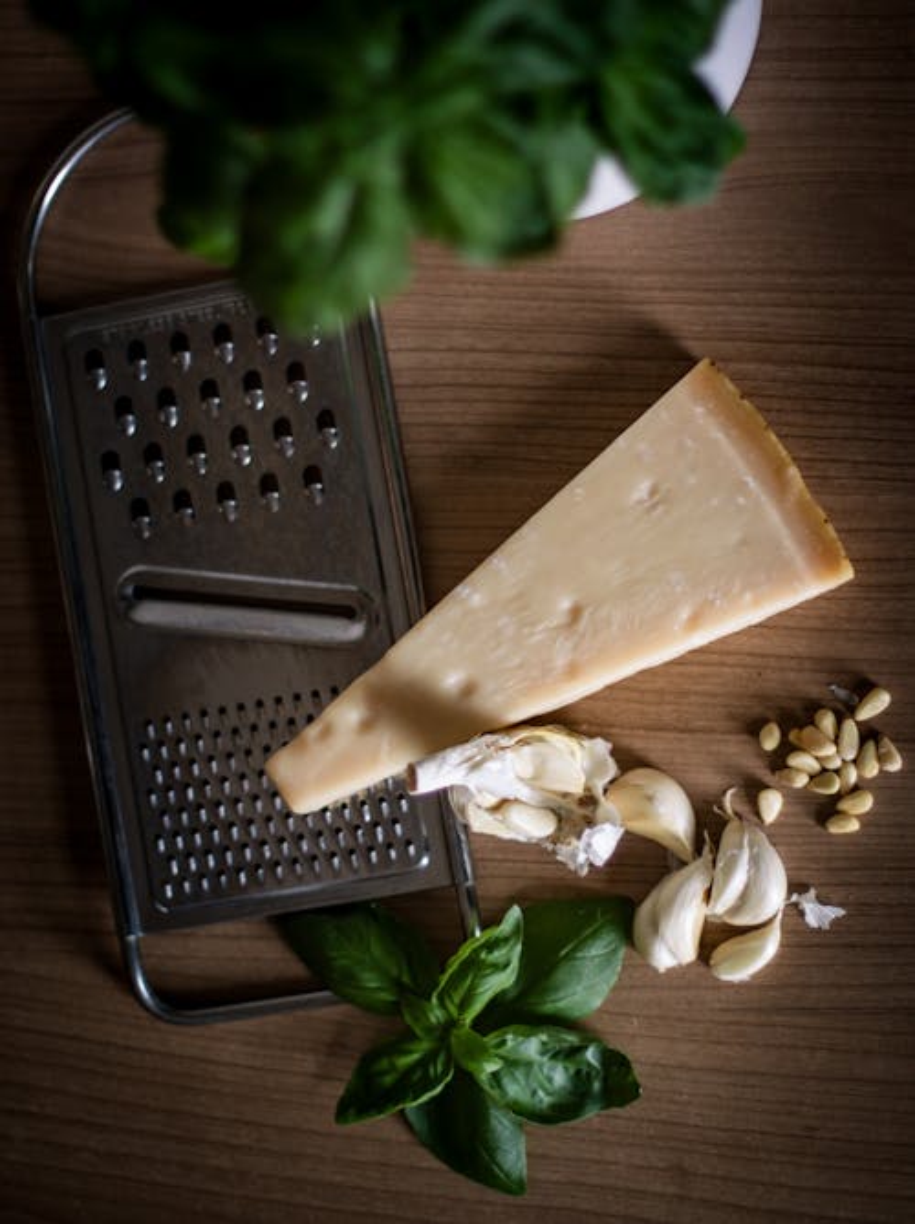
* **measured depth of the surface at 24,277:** 51.1 cm
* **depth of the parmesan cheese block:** 49.2 cm
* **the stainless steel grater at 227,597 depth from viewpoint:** 50.7 cm
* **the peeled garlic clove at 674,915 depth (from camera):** 49.8 cm
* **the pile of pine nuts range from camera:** 50.6 cm
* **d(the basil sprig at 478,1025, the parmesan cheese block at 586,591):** 12.0 cm
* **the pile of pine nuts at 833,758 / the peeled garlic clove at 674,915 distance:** 5.9 cm
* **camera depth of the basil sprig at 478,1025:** 50.9 cm
